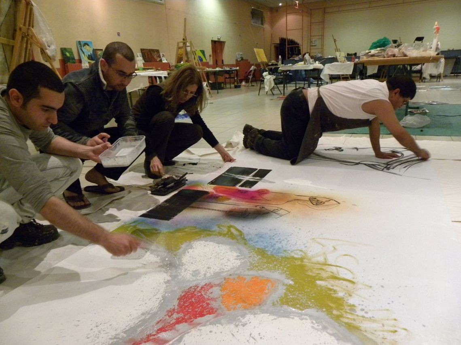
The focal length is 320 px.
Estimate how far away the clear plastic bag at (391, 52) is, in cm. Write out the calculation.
Endpoints: (384, 52), (398, 52)
True span ≈ 17.8 cm
Span in pixels = 398 - 384 = 14 px
Depth = focal length · true span / span in pixels = 320 · 17.8 / 14 = 406.9 cm
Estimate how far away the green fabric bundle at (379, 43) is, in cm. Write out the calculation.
Endpoints: (368, 49), (390, 40)
True span ≈ 38.7 cm
Span in pixels = √((390 - 368)² + (49 - 40)²) = 24 px
Depth = focal length · true span / span in pixels = 320 · 38.7 / 24 = 516.0 cm
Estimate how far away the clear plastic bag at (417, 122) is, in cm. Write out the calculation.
Endpoints: (400, 121), (430, 121)
True span ≈ 32.7 cm
Span in pixels = 430 - 400 = 30 px
Depth = focal length · true span / span in pixels = 320 · 32.7 / 30 = 348.8 cm
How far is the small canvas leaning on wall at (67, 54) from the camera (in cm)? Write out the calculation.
Endpoints: (68, 47), (68, 63)
True span ≈ 31.8 cm
Span in pixels = 63 - 47 = 16 px
Depth = focal length · true span / span in pixels = 320 · 31.8 / 16 = 636.0 cm
